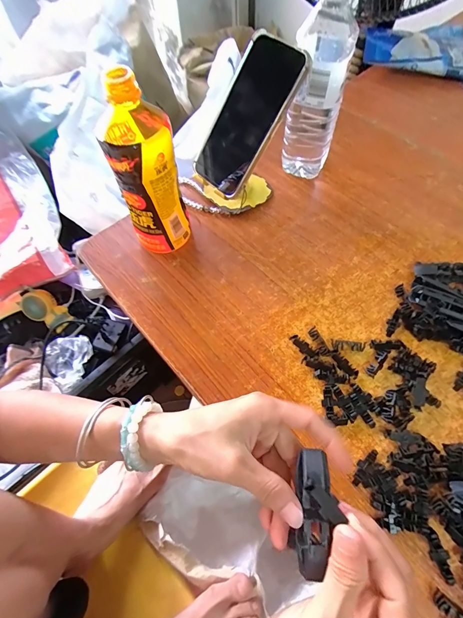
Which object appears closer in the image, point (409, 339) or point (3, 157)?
point (409, 339)

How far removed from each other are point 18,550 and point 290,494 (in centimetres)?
20.5

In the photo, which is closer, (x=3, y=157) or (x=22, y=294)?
(x=22, y=294)

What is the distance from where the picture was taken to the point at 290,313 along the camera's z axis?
365 millimetres

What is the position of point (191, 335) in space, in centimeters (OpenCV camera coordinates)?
(-4.5, 3.0, 35.7)

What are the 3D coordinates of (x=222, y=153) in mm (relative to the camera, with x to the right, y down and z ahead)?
(-12, -211, 430)

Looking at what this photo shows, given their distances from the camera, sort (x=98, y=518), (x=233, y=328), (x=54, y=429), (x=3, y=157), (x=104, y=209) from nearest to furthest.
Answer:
(x=54, y=429)
(x=233, y=328)
(x=98, y=518)
(x=104, y=209)
(x=3, y=157)

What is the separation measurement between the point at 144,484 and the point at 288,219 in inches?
16.79

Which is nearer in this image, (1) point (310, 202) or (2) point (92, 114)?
(1) point (310, 202)

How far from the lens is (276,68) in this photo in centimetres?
34.6

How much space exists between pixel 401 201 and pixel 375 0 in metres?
0.394

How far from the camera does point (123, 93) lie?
0.278 metres

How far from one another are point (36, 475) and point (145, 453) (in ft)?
1.152

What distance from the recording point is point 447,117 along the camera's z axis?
1.747 feet

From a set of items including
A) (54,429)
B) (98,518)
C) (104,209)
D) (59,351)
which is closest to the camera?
(54,429)

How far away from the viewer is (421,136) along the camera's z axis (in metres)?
0.514

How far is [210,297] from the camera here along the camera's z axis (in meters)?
0.382

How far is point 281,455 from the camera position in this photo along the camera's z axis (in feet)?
0.774

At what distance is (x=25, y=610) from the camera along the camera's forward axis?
21.8 cm

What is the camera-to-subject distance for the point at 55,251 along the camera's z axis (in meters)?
0.688

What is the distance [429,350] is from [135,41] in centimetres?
130.4

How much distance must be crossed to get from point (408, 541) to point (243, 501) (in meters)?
0.358

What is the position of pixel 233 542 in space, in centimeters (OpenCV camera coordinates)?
(0.3, 35.1, 47.6)
